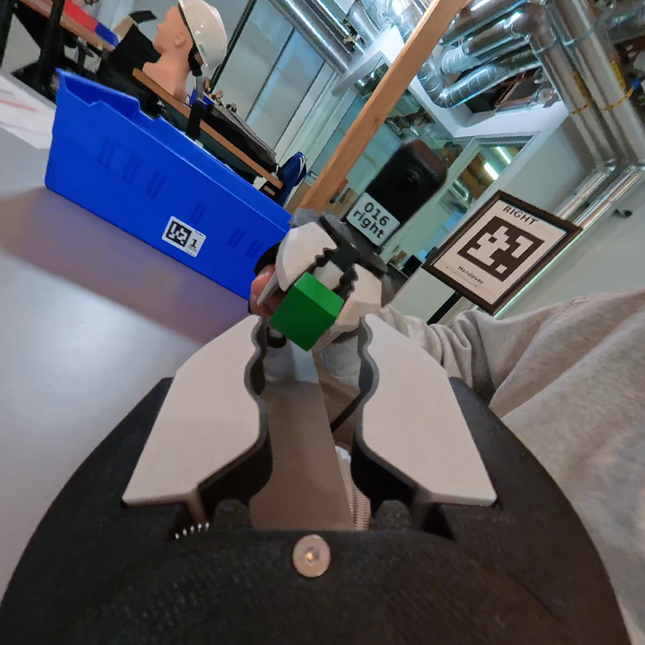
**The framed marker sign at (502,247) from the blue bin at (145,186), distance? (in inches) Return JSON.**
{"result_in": 34.3}

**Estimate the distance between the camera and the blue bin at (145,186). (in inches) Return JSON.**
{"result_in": 12.9}

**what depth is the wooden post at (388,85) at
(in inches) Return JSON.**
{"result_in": 101.2}

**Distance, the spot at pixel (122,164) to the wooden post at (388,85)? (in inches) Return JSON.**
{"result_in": 113.6}

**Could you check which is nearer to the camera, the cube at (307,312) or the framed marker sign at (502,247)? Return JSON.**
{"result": "cube"}

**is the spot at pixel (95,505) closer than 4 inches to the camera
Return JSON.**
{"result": true}

